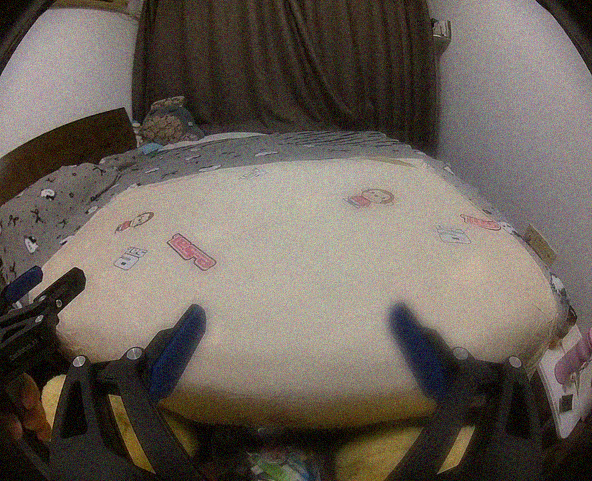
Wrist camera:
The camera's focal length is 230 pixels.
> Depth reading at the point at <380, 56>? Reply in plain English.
In this image, the depth of the point at <380, 56> is roughly 46.9 inches.
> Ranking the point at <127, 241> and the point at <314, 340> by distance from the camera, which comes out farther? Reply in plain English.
Checking the point at <127, 241> against the point at <314, 340>, the farther from the camera turns out to be the point at <127, 241>.
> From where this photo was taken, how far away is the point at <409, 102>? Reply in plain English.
The distance between the camera and the point at <409, 102> comes out to 54.0 inches.
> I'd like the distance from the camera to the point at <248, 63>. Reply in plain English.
The depth of the point at <248, 63> is 50.4 inches.
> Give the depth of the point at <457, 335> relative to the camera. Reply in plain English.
Looking through the camera, the point at <457, 335> is about 7.6 inches away.
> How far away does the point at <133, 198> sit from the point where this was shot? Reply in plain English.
The camera sees the point at <133, 198> at a depth of 25.1 inches.
